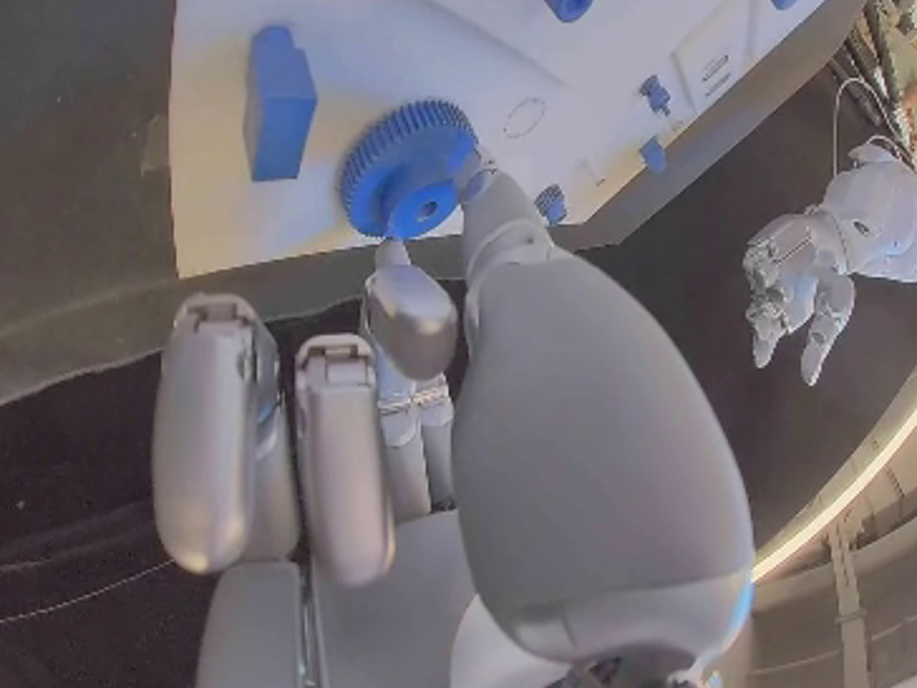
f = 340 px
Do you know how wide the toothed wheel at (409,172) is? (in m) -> ~0.057 meters
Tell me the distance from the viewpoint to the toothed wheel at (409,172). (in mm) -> ~118 millimeters
